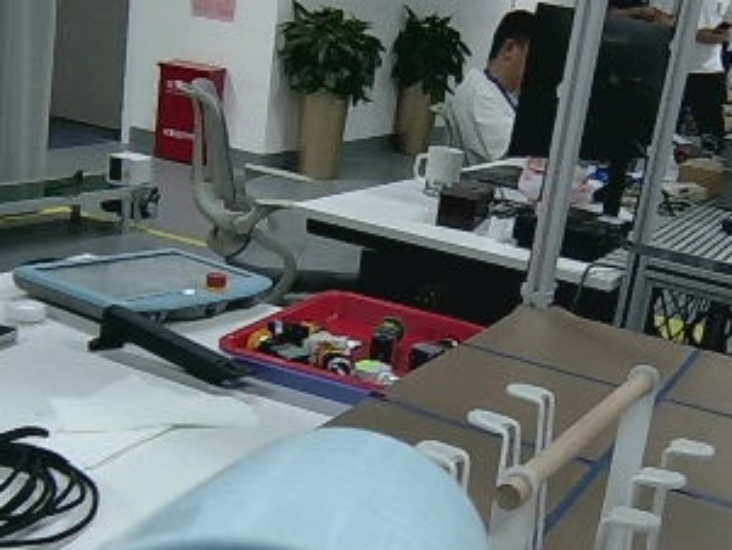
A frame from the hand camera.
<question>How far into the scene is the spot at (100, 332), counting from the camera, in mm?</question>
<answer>1369 millimetres.</answer>
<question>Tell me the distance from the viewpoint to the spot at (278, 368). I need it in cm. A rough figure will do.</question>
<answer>129 centimetres.</answer>
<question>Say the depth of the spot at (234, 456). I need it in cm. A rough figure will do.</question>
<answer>112 centimetres.</answer>
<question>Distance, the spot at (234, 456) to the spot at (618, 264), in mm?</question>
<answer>1161 millimetres.</answer>
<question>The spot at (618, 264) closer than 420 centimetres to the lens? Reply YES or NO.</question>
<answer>YES.</answer>
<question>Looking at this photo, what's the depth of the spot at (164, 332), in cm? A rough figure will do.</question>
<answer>135 centimetres.</answer>
